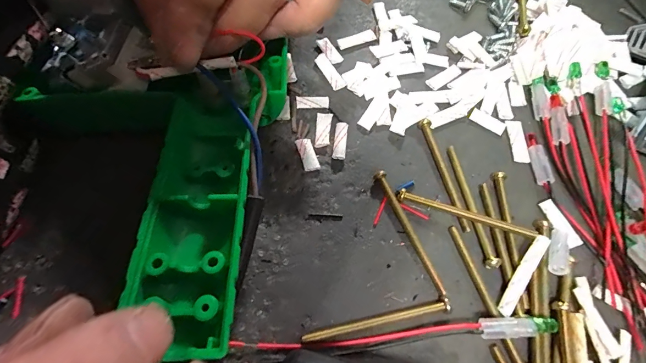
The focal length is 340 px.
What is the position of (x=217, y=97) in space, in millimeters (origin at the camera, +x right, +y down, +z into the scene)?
(-49, -39, 159)

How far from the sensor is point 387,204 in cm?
15.3

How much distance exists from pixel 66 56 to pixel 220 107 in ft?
0.210

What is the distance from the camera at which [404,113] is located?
17.1 centimetres

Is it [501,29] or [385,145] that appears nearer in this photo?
[385,145]

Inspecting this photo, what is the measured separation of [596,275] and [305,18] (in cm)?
15.9

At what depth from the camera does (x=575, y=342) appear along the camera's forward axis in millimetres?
123

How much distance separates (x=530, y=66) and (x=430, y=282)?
124mm

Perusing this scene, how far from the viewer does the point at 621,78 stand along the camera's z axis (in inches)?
6.97

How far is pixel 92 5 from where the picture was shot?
0.155 metres

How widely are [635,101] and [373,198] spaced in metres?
0.147

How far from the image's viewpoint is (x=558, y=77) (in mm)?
175

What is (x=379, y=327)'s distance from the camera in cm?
13.0

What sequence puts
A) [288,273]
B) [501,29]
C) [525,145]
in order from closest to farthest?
1. [288,273]
2. [525,145]
3. [501,29]

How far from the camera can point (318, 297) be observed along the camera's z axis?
0.136m

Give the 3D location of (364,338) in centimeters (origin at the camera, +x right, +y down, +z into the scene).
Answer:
(1.5, 5.7, 12.7)

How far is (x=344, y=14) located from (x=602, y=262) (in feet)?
0.598

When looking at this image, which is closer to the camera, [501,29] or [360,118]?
[360,118]

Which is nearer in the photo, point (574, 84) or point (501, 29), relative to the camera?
point (574, 84)

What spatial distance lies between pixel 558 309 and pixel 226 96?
0.529 ft

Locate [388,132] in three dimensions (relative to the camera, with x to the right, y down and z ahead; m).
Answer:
(0.033, -0.025, 0.168)

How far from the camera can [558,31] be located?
0.181 m

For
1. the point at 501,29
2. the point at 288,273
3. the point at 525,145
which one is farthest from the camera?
the point at 501,29
